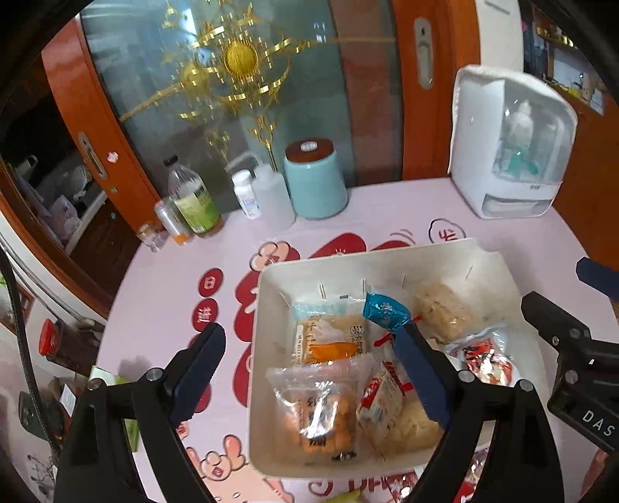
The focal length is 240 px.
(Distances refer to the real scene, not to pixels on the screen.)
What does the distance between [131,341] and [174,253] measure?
8.94 inches

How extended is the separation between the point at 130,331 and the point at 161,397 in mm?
452

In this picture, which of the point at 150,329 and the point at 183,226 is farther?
the point at 183,226

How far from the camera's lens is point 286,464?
17.3 centimetres

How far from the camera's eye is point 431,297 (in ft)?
0.90

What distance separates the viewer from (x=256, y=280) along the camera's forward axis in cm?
39.7

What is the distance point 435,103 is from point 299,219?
394 mm

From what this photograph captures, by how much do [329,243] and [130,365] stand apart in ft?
1.46

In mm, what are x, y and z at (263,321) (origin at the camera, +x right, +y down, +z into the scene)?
(-50, 66, 260)

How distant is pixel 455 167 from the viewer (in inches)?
16.09

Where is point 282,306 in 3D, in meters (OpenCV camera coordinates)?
(-0.035, 0.060, 0.323)

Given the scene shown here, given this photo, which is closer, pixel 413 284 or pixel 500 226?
pixel 413 284

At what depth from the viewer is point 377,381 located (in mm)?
194

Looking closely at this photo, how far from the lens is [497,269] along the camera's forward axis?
0.783 feet

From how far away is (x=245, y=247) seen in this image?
0.45 metres

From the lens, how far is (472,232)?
36.9 cm

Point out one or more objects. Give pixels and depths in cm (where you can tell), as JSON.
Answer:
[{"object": "white bin", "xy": [271, 294], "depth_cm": 29.7}, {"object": "glass bottle", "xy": [194, 197]}, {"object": "white cabinet", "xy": [511, 143]}, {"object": "teal jar", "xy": [315, 179], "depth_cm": 39.0}, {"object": "squeeze bottle", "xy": [271, 194], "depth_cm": 40.7}, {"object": "blue foil pack", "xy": [384, 311], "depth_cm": 25.4}]

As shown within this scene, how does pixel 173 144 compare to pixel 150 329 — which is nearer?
pixel 150 329
